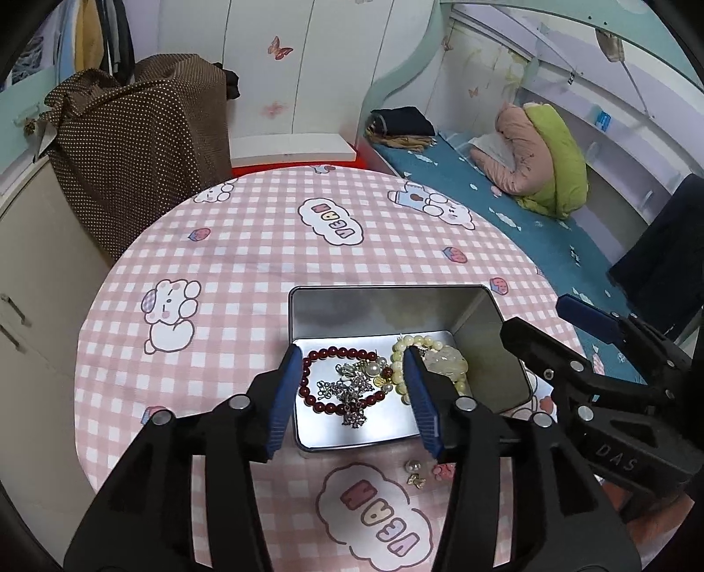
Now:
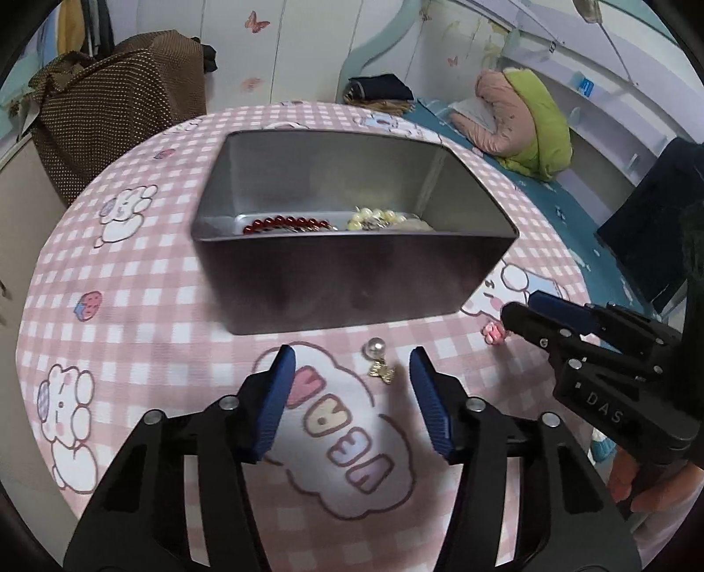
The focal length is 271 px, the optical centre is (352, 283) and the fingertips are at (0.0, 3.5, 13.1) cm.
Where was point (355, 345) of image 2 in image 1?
[398, 462]
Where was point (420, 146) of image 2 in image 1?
[462, 290]
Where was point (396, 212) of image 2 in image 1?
[434, 335]
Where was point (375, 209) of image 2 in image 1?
[416, 334]
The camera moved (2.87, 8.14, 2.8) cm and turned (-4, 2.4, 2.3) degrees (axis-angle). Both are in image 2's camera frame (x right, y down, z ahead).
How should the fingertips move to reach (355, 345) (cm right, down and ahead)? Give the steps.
In image 1: (398, 462)
Lens distortion: too large to triangulate
Estimated depth ~ 14.0 cm
Right of the camera = (x - centre x) * depth / focal length = (355 - 352) * 14.0 / 271 = 0.2 cm
Down from the camera = (y - centre y) * depth / focal length = (345 - 283) * 14.0 / 271 = 3.2 cm
From the fingertips = (right, down, depth) - fingertips = (0.2, 3.2, 14.0) - (0.0, 3.5, 13.1) = (0.2, -0.3, 0.9) cm
Between the fingers? maybe
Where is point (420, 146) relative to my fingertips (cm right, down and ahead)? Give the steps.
In image 1: (462, 290)
Lens distortion: too large to triangulate
Estimated depth ~ 16.2 cm
Right of the camera ~ 4.6 cm
Down from the camera ~ -9.2 cm
From the fingertips = (right, down, depth) - fingertips = (4.6, -9.2, 16.2) - (0.0, 3.5, 13.1) = (4.6, -12.7, 3.1) cm
Between the fingers? no
